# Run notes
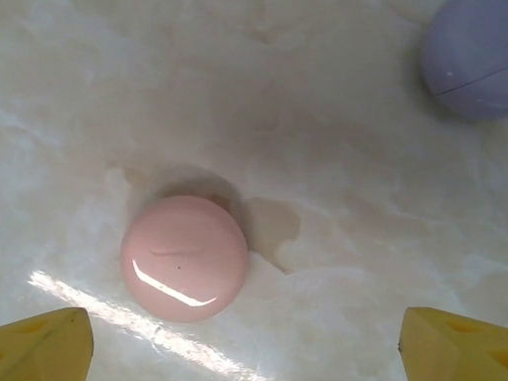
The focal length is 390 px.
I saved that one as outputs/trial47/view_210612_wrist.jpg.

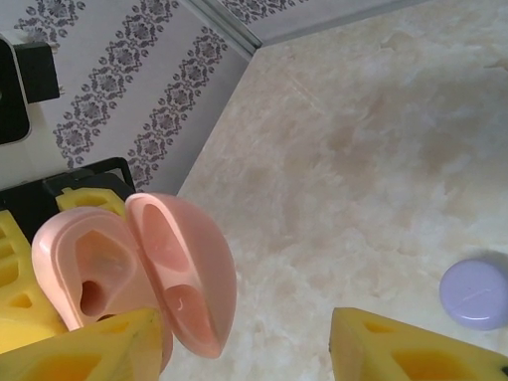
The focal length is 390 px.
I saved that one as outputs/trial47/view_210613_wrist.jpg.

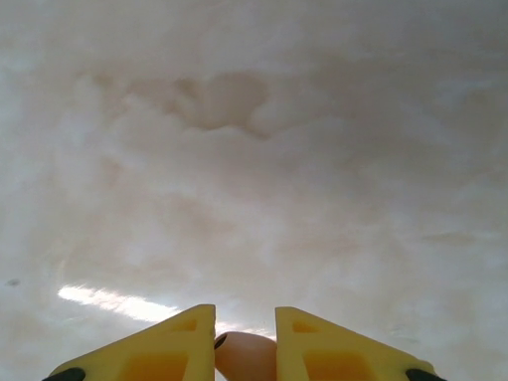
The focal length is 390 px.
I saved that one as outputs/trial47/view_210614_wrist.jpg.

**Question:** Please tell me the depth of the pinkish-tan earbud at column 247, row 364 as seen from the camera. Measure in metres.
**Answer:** Approximately 0.091 metres.

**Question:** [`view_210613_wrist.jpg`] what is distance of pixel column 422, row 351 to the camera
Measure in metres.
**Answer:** Approximately 0.072 metres.

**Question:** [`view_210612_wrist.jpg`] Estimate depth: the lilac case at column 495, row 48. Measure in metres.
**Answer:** Approximately 0.137 metres.

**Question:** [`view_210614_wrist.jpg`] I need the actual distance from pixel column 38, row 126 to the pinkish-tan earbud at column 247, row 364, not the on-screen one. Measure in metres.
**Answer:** Approximately 0.140 metres.

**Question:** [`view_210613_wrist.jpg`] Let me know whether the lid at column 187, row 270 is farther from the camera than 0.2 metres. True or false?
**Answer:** False.

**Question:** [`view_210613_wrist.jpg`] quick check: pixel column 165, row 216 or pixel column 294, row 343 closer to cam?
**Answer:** Pixel column 165, row 216.

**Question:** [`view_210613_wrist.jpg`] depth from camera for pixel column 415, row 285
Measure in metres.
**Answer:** Approximately 0.325 metres.

